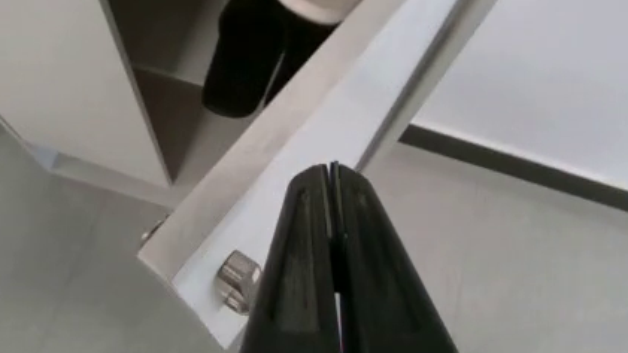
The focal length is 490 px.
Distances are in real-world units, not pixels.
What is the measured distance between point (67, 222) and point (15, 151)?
19.5 cm

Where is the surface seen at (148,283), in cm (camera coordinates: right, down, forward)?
(-31.8, 20.6, 90.8)

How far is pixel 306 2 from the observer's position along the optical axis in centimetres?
42.6

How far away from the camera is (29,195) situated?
94.0 cm

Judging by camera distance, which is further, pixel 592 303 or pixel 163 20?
pixel 592 303

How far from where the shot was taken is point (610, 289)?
3.347 ft

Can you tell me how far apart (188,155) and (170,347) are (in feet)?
1.18

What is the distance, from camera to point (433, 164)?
107.3 centimetres

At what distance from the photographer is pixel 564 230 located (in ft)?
3.44

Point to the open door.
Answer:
[300,142]

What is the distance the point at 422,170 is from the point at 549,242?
0.997ft

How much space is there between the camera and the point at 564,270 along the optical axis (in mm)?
1023

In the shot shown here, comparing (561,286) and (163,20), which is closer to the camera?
(163,20)

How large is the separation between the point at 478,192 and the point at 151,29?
2.405 ft

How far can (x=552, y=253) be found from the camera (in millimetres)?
1029

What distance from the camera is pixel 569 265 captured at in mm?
1024

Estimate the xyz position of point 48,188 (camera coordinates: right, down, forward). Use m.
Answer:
(-0.532, 0.024, 0.949)
